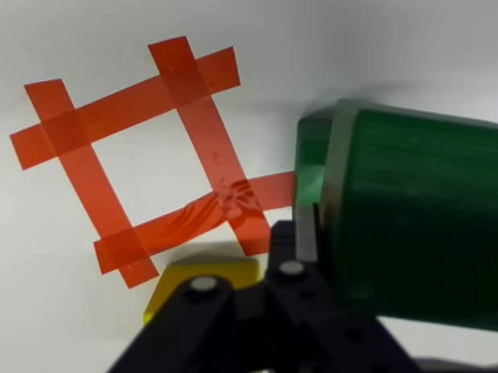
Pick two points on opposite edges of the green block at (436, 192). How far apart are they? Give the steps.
True size ≈ 5.2 cm
Opposite edges: (416, 319), (449, 116)
Size in the image = sqrt((449 - 416)^2 + (319 - 116)^2) = 206 px
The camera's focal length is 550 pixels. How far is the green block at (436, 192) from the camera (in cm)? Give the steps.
Distance from the camera = focal length * true size / size in the image = 550 * 5.2 / 206 = 13.9 cm
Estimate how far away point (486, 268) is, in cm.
13.8
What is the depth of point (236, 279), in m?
0.274
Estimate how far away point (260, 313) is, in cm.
11.8
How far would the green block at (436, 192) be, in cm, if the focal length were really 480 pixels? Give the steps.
Distance from the camera = focal length * true size / size in the image = 480 * 5.2 / 206 = 12.1 cm
